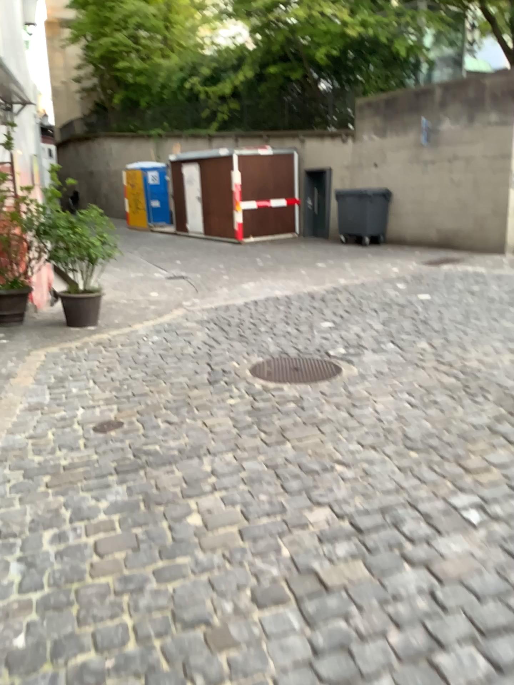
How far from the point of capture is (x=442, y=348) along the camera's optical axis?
4871 millimetres

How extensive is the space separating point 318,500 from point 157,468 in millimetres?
866

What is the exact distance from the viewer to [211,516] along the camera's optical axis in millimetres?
2461

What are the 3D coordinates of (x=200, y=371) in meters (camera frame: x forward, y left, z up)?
(4.47, 0.46, -0.25)

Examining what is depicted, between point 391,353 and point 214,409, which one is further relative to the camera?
point 391,353

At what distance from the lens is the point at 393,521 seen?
2.39 meters

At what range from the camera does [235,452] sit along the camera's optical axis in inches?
120

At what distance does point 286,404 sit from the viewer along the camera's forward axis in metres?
3.73

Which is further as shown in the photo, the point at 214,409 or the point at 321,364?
the point at 321,364

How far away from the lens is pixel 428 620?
185 cm

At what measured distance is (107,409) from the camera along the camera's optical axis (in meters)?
3.76

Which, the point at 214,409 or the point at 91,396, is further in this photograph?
the point at 91,396

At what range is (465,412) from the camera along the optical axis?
11.5 ft

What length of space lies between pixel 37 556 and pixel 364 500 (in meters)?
1.40

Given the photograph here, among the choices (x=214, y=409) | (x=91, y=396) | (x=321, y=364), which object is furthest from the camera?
(x=321, y=364)

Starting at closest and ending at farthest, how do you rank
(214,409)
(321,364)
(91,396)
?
(214,409), (91,396), (321,364)

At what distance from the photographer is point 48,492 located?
106 inches

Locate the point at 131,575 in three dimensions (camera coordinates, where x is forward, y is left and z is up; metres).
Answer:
(2.10, 0.48, -0.88)

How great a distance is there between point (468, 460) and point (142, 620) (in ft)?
5.99

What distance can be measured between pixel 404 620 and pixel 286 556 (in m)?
0.51

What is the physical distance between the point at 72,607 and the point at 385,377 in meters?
2.85

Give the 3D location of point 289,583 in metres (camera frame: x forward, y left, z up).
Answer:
(2.04, -0.11, -0.88)

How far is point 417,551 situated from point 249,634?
2.51ft
